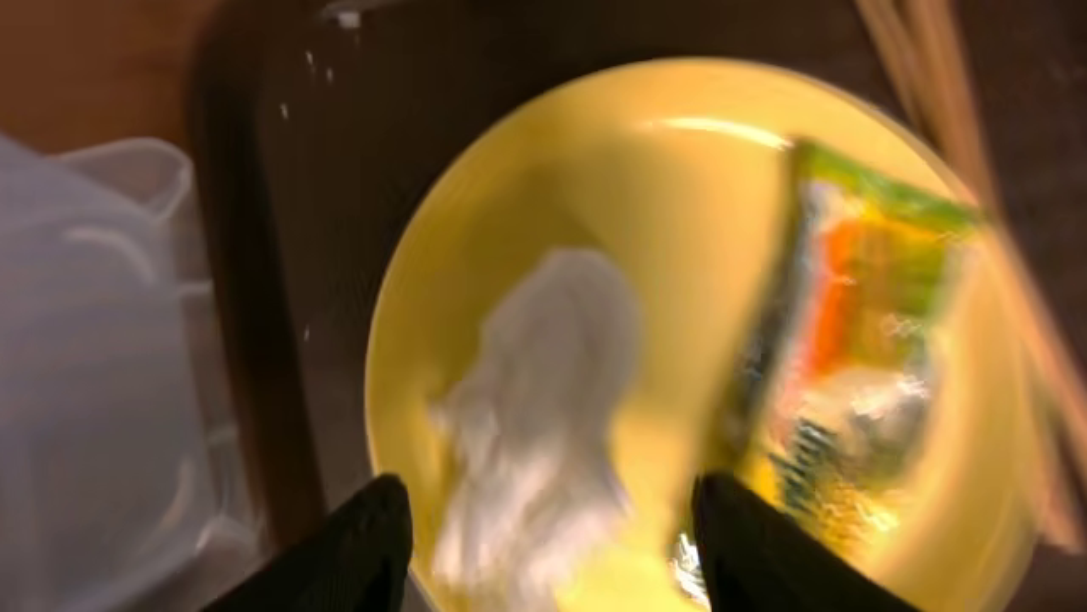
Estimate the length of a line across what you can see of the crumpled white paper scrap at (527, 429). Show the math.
Physical span ≈ 4.5 cm
Edge pixels: (441, 421), (607, 437)
Span in pixels = √((607 - 441)² + (437 - 421)²) = 167 px
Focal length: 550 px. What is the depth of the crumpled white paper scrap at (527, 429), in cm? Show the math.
Depth = focal length · physical span / span in pixels = 550 · 4.5 / 167 = 14.8 cm
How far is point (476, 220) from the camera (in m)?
0.159
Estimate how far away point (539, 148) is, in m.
0.162
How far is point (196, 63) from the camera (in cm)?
16.4
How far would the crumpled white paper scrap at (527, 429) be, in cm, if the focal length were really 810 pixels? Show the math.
Depth = focal length · physical span / span in pixels = 810 · 4.5 / 167 = 21.8 cm
